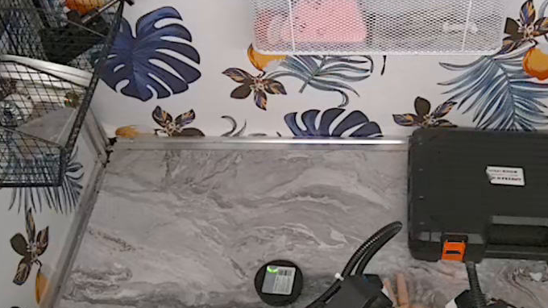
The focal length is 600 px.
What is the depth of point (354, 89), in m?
1.187
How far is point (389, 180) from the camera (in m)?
1.185
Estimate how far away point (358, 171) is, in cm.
120.6
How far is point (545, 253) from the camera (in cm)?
101.5
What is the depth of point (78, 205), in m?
1.192
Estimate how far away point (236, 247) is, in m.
1.083
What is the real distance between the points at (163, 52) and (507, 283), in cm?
75.1
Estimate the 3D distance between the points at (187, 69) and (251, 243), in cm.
35.9
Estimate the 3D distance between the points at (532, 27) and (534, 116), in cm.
22.2
